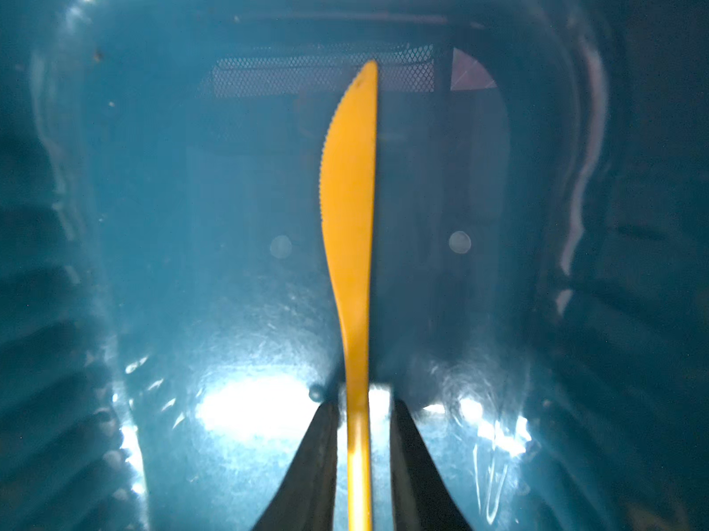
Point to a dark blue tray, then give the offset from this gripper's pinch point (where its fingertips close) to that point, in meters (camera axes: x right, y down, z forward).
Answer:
(83, 230), offset (-0.076, -0.056, -0.013)

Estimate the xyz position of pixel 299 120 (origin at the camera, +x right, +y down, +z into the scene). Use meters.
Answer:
(-0.014, -0.034, 0.074)

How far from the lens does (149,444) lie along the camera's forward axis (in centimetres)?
10.5

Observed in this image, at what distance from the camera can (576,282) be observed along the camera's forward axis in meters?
0.075

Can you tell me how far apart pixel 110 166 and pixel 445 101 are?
88 mm

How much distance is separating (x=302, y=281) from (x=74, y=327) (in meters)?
0.067

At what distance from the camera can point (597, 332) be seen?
71 mm

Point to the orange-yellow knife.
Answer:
[349,220]

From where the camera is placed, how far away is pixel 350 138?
0.073 m

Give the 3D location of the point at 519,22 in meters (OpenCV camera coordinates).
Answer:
(0.036, -0.050, 0.062)

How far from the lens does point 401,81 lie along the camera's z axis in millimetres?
69

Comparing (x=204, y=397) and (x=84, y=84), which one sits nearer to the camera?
(x=84, y=84)

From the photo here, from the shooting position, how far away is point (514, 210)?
0.074 meters

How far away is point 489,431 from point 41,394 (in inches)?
5.03

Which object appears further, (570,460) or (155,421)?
(155,421)

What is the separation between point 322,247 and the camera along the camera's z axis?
0.083 metres

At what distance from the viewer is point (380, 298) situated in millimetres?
85

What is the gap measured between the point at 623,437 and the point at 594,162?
0.194 ft
